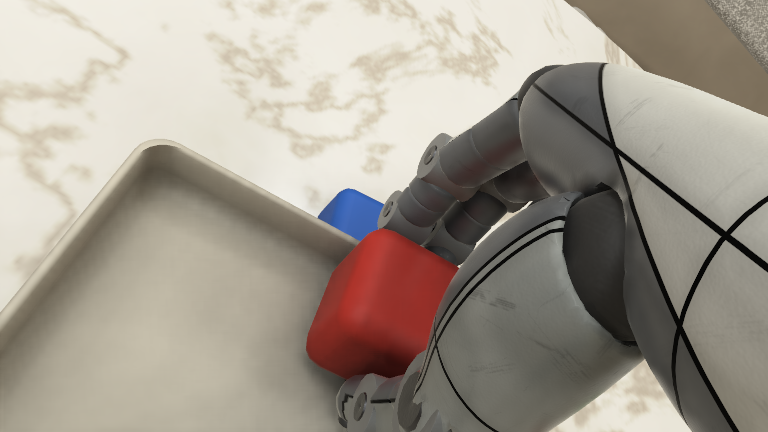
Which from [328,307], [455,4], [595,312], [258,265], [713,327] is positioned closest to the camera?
[713,327]

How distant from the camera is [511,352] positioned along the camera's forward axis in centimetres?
8.9

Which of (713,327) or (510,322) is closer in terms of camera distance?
(713,327)

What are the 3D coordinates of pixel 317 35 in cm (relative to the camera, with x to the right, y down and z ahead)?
(-4.9, -13.3, 40.9)

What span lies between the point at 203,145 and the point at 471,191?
191 millimetres

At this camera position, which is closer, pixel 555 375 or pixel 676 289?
pixel 676 289

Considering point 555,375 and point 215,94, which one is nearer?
point 555,375

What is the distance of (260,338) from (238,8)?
277 mm

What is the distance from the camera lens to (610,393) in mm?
395

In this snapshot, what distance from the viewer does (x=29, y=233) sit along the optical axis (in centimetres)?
24.6

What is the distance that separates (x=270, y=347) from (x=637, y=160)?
0.132 metres

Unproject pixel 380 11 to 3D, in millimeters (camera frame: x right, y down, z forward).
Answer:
(-3, -171, 465)

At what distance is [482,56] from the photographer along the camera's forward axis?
1.697 feet

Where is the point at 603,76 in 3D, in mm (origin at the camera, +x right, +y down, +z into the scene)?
(43, -27, 108)

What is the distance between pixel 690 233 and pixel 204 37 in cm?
34.2

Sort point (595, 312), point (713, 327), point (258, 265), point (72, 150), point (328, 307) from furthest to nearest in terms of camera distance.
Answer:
point (72, 150) > point (258, 265) > point (328, 307) > point (595, 312) > point (713, 327)

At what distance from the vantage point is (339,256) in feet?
0.650

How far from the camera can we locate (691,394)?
0.064 meters

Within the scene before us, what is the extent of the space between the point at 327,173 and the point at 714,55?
2844 millimetres

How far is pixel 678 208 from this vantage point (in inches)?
2.75

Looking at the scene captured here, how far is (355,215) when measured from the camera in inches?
11.65

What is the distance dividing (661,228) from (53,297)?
0.154 m

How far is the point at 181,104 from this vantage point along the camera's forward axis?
0.320 m
